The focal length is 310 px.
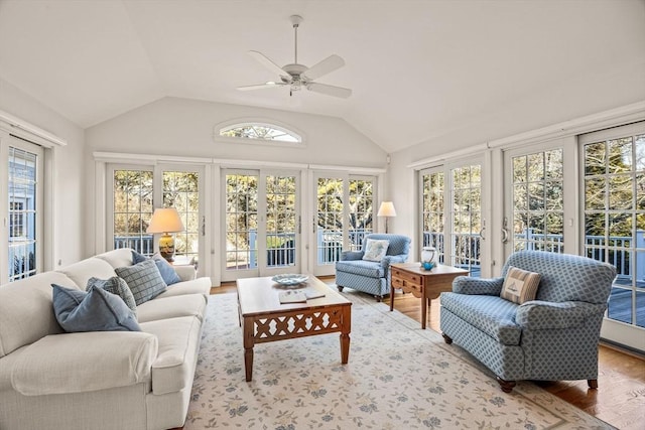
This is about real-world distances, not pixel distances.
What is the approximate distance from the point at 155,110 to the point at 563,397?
18.6 feet

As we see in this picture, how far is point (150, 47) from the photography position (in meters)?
3.45

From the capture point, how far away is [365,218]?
6102mm

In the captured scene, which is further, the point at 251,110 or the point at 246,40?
the point at 251,110

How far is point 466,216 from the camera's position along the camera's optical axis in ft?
14.8

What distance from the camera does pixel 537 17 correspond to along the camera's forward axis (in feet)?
8.48

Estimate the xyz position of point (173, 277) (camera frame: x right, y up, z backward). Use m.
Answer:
(-1.58, -0.67, -3.33)

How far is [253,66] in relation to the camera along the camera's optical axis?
3855mm

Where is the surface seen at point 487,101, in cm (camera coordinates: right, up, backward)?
(200, 138, -379)

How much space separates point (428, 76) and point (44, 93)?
4.23m

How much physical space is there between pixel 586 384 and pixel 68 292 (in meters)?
3.43

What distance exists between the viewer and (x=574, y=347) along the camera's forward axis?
6.87 ft

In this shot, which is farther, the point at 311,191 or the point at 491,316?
the point at 311,191

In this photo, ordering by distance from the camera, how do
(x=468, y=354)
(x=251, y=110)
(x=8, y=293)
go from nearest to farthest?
(x=8, y=293)
(x=468, y=354)
(x=251, y=110)

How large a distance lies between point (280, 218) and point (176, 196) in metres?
1.70

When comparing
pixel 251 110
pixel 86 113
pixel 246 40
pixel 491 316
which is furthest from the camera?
pixel 251 110

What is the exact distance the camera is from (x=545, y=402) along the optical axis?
79.0 inches

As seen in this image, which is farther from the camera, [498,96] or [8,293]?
[498,96]

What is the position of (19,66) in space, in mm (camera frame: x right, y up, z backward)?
(-2662, 1302, -2752)

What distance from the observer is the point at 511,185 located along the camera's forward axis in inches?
152

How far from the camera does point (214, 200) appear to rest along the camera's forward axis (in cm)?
508

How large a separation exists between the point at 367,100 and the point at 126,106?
3497 mm

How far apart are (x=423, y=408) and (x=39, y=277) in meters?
2.55
